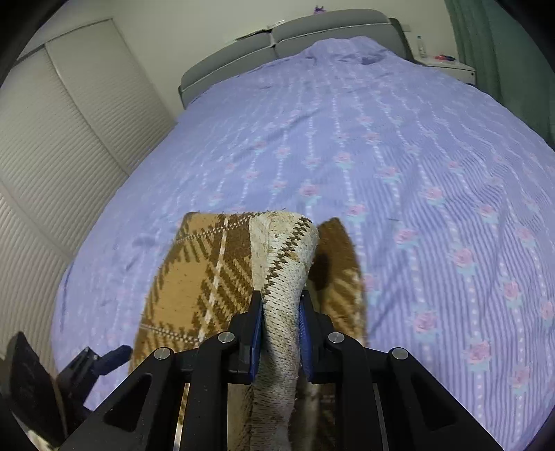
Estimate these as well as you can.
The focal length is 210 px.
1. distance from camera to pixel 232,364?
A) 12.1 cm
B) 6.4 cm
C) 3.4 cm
B
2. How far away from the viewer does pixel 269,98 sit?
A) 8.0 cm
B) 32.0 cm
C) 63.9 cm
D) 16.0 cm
C
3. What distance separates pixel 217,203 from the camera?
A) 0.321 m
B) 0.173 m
A
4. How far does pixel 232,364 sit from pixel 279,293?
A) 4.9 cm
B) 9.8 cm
A
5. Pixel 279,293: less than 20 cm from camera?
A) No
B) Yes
B
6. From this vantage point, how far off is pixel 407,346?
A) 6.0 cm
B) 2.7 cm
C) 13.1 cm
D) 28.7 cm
C
